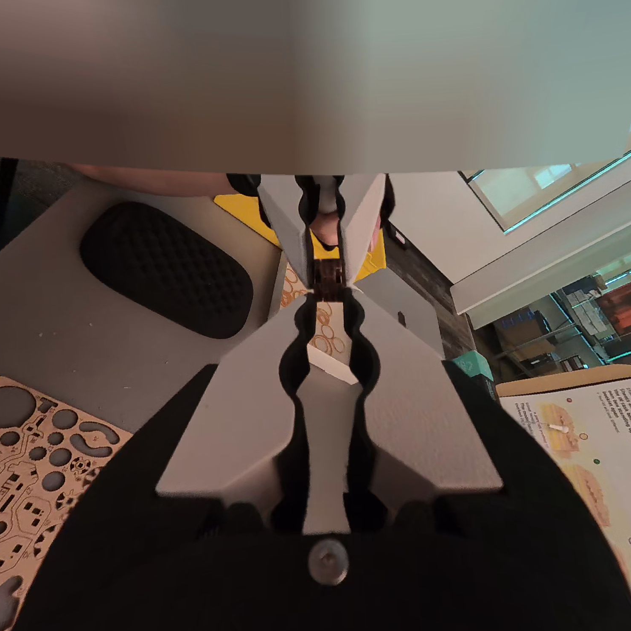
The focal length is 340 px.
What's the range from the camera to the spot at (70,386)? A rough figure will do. around 0.29 metres
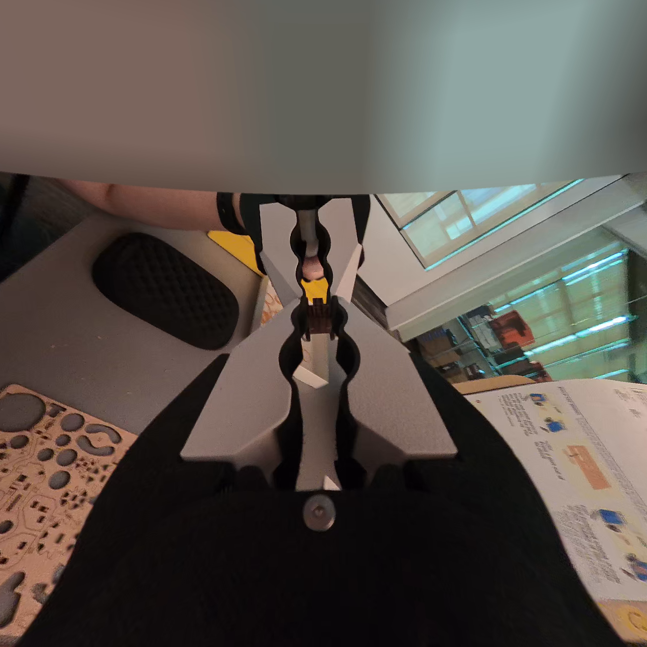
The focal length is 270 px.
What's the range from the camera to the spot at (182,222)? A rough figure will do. around 0.34 metres
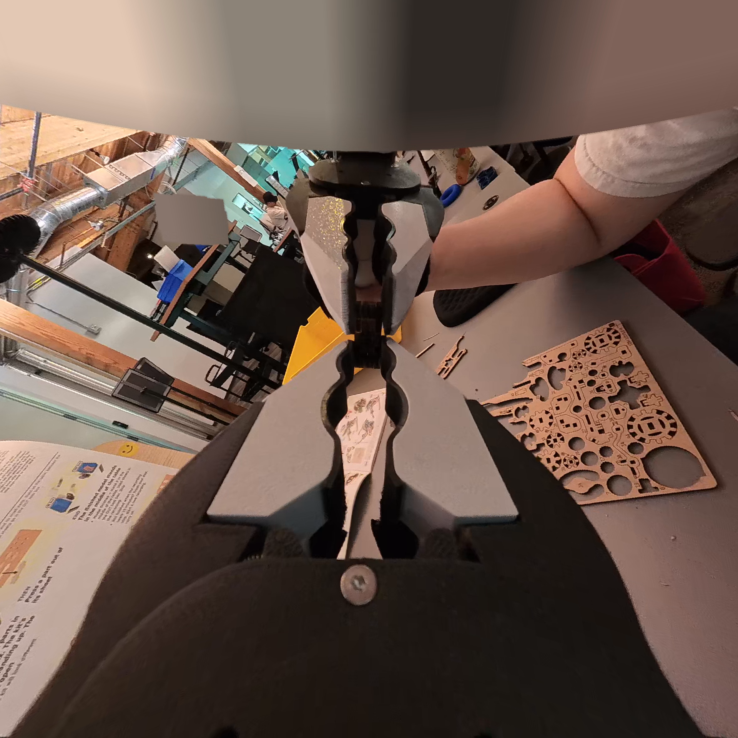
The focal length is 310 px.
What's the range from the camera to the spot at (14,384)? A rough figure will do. around 3.16 metres
